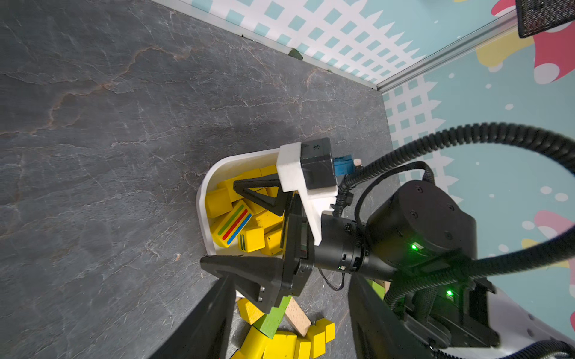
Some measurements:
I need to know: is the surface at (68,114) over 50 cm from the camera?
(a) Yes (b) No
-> (b) No
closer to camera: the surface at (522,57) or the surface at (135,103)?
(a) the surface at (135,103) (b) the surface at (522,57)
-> (a) the surface at (135,103)
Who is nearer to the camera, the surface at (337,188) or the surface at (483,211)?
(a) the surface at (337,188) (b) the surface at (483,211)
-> (a) the surface at (337,188)
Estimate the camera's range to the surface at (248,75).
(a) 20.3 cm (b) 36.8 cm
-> (b) 36.8 cm
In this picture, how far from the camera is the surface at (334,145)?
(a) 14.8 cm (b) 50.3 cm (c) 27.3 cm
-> (b) 50.3 cm
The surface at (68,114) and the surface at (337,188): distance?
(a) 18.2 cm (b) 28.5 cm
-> (b) 28.5 cm
